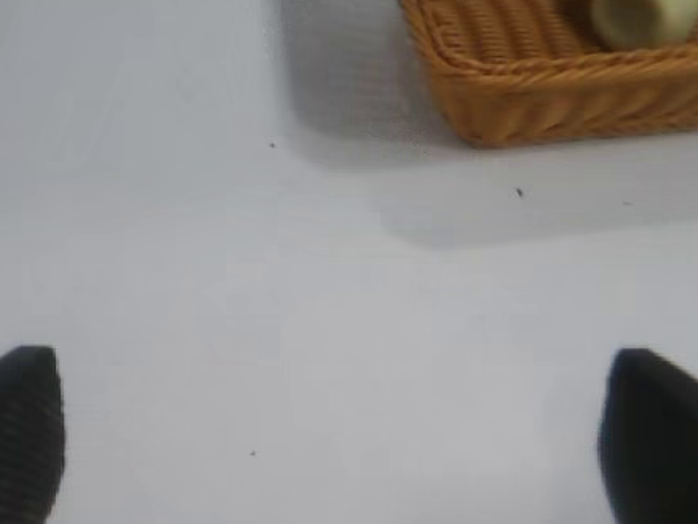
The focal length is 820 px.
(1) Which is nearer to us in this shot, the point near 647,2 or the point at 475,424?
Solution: The point at 475,424.
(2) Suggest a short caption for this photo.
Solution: Wicker basket on a white surface
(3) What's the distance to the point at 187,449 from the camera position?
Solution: About 0.342 m.
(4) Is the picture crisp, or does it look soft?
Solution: It looks soft and somewhat blurry, with little fine detail.
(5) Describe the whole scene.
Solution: A mostly empty white surface fills the view, with a few tiny dark specks and soft grey shadows on it. A brown woven basket at the top right holds a pale, rounded object that is partly cut off. Dark gripper fingers show at the lower left and right edges.
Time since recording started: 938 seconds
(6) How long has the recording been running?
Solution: The recording has been running for 938 seconds.
